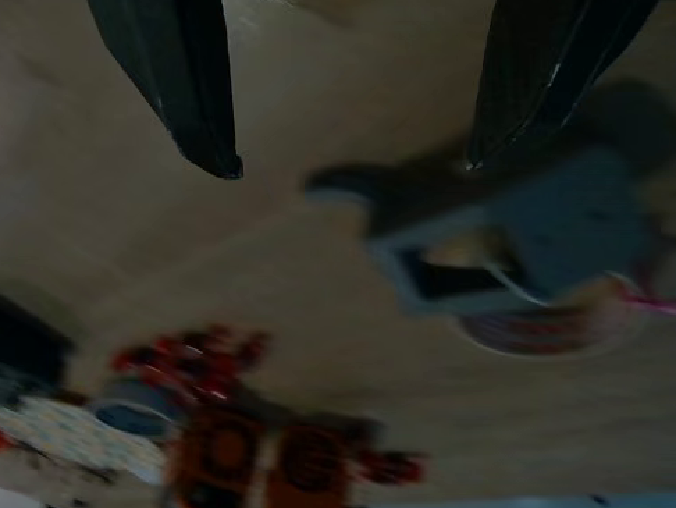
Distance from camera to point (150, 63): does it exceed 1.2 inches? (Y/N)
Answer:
Y
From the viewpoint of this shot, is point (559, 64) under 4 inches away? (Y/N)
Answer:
Y
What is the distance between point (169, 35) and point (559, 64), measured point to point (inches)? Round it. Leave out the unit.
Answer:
2
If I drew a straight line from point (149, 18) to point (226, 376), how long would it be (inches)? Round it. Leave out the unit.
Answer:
19
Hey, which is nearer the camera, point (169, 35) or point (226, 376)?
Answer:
point (169, 35)
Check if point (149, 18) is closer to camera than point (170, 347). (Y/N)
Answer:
Y
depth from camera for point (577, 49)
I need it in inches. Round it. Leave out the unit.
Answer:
3
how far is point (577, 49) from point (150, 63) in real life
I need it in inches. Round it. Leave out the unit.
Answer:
2
